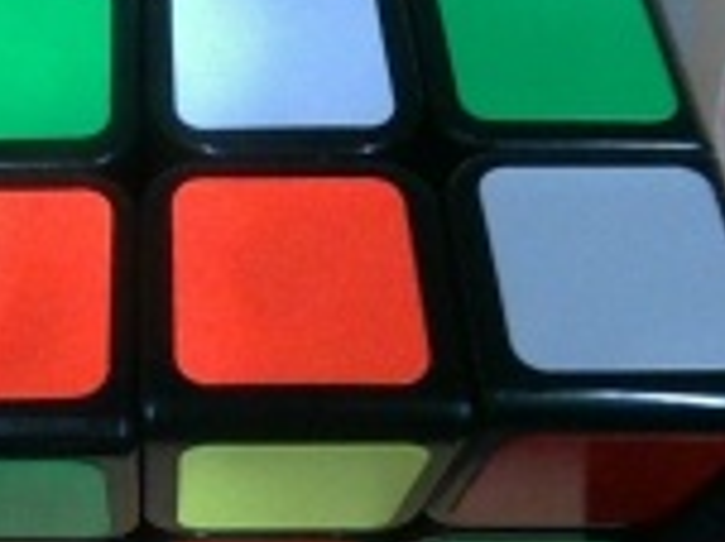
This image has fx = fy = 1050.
<question>The cube at (271, 251) — depth, in centimeters?</question>
<answer>7.2</answer>
<question>What's the depth of the surface at (717, 74) in this frame, in centimeters?</question>
<answer>15.8</answer>
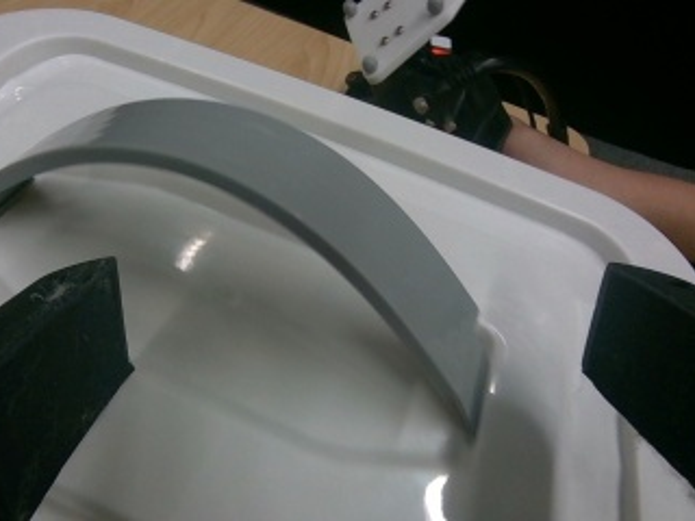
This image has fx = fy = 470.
<question>The surface at (472, 122) — depth, in centimeters?</question>
<answer>22.6</answer>
<question>What's the depth of the surface at (620, 287) in this frame, in centimeters?</question>
<answer>8.1</answer>
